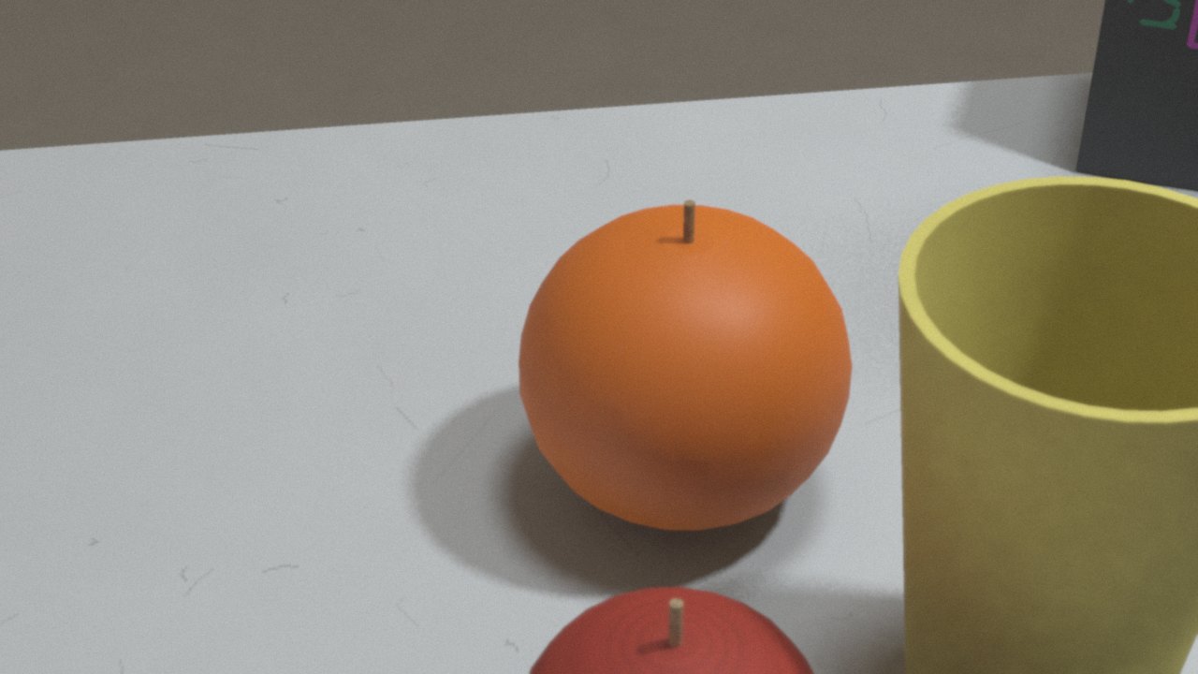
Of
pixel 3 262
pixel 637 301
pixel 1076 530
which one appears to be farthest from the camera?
pixel 3 262

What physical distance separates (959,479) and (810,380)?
0.256 feet

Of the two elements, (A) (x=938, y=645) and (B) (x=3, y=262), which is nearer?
(A) (x=938, y=645)

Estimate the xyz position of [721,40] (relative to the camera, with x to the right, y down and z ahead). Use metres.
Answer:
(0.141, -0.343, 2.260)

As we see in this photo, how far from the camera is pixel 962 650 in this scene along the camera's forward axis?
39.0 centimetres

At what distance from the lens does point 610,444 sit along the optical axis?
1.420 ft

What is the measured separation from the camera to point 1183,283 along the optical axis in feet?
1.29

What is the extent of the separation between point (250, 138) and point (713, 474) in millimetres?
246

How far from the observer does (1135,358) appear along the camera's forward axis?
1.333 ft

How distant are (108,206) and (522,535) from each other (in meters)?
0.19

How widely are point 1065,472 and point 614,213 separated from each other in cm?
25.7

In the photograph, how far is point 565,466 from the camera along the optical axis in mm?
448

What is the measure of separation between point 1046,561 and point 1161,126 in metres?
0.26

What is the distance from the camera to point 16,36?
7.450ft

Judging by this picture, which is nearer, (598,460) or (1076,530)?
(1076,530)

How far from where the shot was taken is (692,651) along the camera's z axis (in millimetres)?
362

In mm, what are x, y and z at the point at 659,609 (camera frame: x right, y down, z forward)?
(11, 52, 372)

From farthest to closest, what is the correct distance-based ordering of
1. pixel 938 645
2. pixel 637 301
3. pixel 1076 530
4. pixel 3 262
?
pixel 3 262
pixel 637 301
pixel 938 645
pixel 1076 530

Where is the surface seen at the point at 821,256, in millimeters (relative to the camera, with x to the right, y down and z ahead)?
(64, -23, 563)

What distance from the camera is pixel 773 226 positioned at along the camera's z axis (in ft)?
1.89

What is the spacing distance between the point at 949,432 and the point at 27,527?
235 millimetres

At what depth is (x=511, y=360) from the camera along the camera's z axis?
0.53 meters
